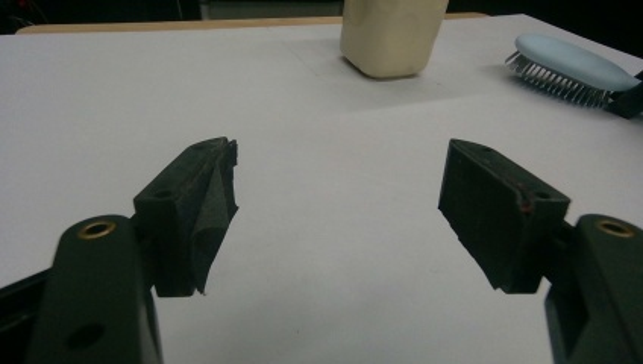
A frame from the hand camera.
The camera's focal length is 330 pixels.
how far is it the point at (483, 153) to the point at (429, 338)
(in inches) approx 3.6 in
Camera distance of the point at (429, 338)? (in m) 0.145 m from the camera.
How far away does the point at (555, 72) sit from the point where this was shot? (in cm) About 34.7 cm.
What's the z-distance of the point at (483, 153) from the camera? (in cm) About 9.7 cm from the camera.
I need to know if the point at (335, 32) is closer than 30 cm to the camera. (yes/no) No
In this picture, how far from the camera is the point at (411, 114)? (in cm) Estimated at 29.6 cm.
